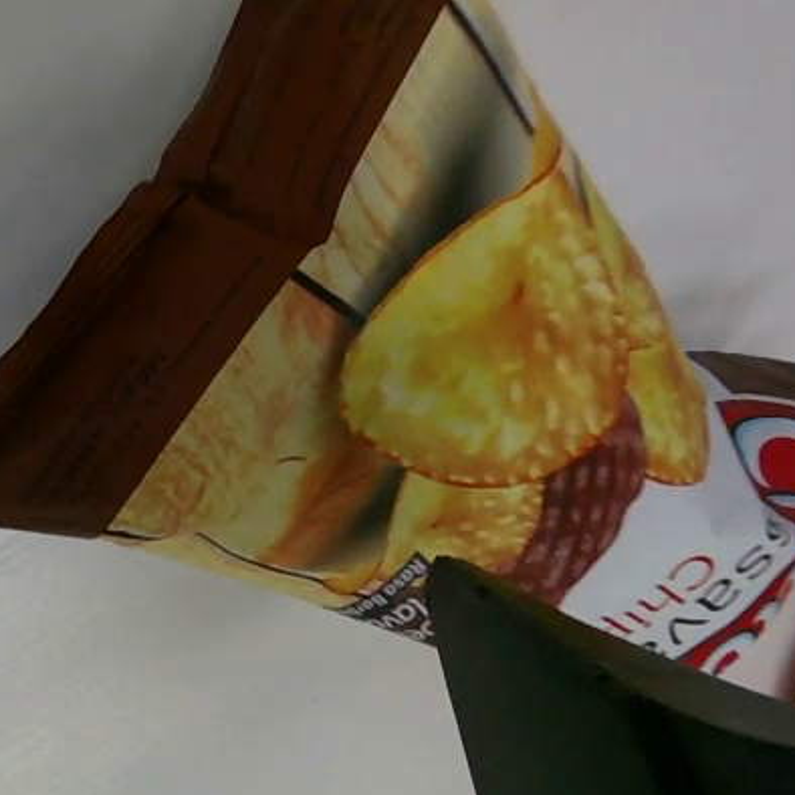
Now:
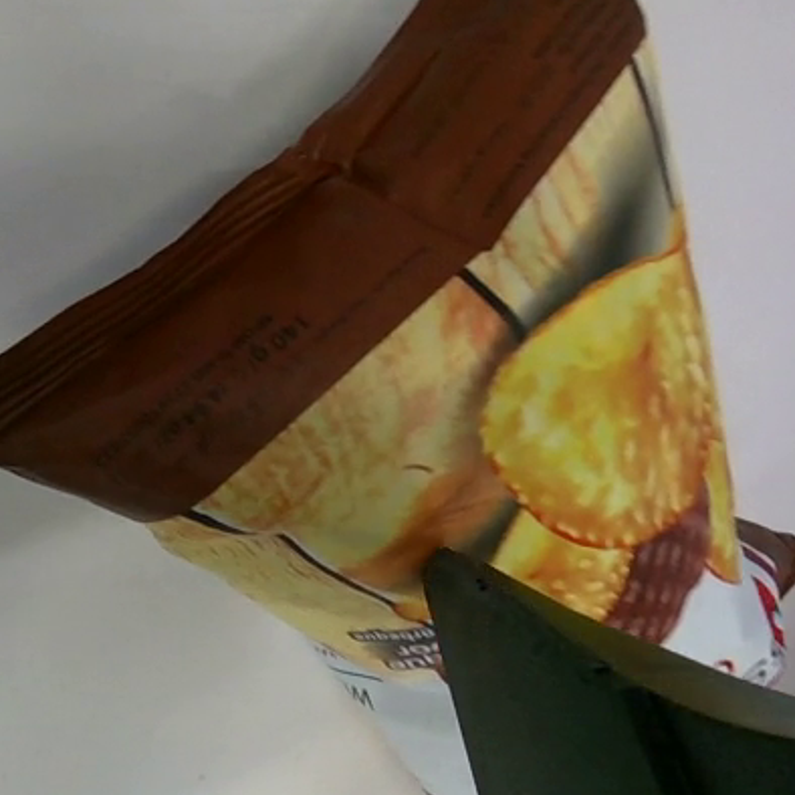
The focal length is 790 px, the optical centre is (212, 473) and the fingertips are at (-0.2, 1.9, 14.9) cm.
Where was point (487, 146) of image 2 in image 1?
[306, 139]
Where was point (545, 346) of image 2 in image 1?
[386, 325]
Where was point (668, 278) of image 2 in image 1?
[537, 208]
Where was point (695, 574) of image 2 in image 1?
[632, 487]
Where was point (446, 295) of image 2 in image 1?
[281, 300]
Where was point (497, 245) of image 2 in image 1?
[330, 236]
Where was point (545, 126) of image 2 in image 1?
[358, 104]
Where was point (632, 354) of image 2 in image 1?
[498, 300]
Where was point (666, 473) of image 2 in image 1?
[574, 399]
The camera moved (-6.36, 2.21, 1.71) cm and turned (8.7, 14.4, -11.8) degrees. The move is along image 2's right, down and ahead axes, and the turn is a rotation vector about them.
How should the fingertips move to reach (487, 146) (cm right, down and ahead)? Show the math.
In image 1: (306, 139)
Lens distortion: small
Corrected for the turn = (306, 139) rotated by (-8.7, -14.4, 11.8) degrees = (159, 279)
Shift in x = 159 − 487 = -328 px
Pixels from centre = 159 − 212 = -53 px
Depth = (focal length × move right − pixels from centre × move ahead) / shift = (790 × (-6.36) − (-53) × 1.71) / (-328) = (-5024.4 − (-90.63)) / (-328) = -4933.77 / (-328) = 15.0 cm
Right of the camera = (x − centre x) × depth / focal length = (487 − 212) × 15.0 / 790 = 5.2 cm
Down from the camera = (y − centre y) × depth / focal length = (146 − 473) × 15.0 / 790 = -6.2 cm
From the fingertips = (right, down, depth) − fingertips = (5.2, -6.2, 15.0) − (-0.2, 1.9, 14.9) = (5.4, -8.1, 0.1) cm
Between the fingers? no
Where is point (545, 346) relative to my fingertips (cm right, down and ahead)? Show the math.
In image 1: (386, 325)
Lens distortion: small
Corrected for the turn = (386, 325) rotated by (-8.7, -14.4, 11.8) degrees = (198, 466)
Shift in x = 198 − 545 = -347 px
Pixels from centre = 198 − 212 = -14 px
Depth = (focal length × move right − pixels from centre × move ahead) / shift = (790 × (-6.36) − (-14) × 1.71) / (-347) = (-5024.4 − (-23.94)) / (-347) = -5000.46 / (-347) = 14.4 cm
Right of the camera = (x − centre x) × depth / focal length = (545 − 212) × 14.4 / 790 = 6.1 cm
Down from the camera = (y − centre y) × depth / focal length = (346 − 473) × 14.4 / 790 = -2.3 cm
From the fingertips = (right, down, depth) − fingertips = (6.1, -2.3, 14.4) − (-0.2, 1.9, 14.9) = (6.3, -4.2, -0.5) cm
Between the fingers? no
